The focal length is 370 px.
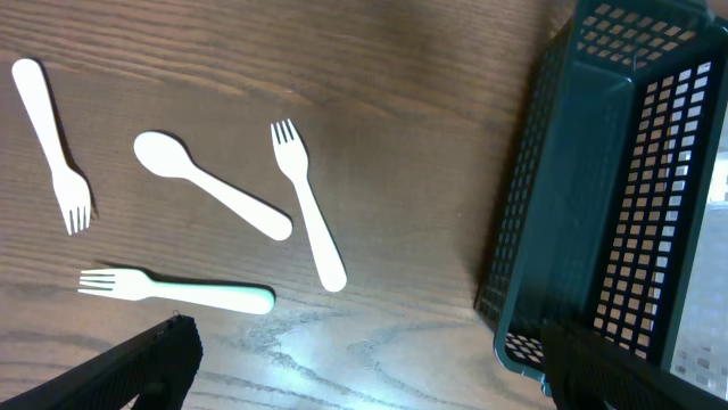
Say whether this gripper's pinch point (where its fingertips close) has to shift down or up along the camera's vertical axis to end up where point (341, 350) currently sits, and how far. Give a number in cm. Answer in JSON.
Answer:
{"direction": "down", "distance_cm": 9.6}

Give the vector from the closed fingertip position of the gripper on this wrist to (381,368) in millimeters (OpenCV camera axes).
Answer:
(14, 113, 237)

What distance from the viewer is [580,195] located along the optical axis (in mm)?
350

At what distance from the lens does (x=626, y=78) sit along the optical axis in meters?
0.357

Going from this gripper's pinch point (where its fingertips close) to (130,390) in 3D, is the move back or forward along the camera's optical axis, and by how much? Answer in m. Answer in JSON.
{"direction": "back", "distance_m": 0.025}

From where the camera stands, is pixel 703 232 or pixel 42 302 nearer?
pixel 42 302

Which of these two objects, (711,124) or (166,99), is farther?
(166,99)

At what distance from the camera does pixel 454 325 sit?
339mm

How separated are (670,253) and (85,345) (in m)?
0.486

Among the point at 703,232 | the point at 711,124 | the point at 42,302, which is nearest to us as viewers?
the point at 711,124

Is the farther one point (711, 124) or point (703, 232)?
point (703, 232)

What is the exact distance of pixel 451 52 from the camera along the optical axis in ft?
1.152

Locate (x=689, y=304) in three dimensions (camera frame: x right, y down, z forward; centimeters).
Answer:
(31.1, 9.6, 35.2)

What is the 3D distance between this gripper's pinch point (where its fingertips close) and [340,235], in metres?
0.241

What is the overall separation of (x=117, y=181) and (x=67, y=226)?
0.057 m

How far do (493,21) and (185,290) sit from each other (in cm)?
37.9

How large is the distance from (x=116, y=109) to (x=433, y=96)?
288 millimetres

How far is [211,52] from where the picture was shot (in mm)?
335

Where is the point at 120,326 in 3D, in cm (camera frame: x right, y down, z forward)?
(-21.5, 10.5, 31.8)

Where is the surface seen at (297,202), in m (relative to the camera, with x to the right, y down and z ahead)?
(-0.063, -0.003, 0.334)

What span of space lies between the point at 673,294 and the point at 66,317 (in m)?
0.490

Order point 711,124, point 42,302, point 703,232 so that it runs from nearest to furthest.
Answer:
point 711,124
point 42,302
point 703,232

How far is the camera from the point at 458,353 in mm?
338

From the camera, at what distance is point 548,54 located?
0.326 metres

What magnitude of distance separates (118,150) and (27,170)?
0.256 feet

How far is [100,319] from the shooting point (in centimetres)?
31.8

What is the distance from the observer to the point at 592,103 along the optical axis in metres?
0.355
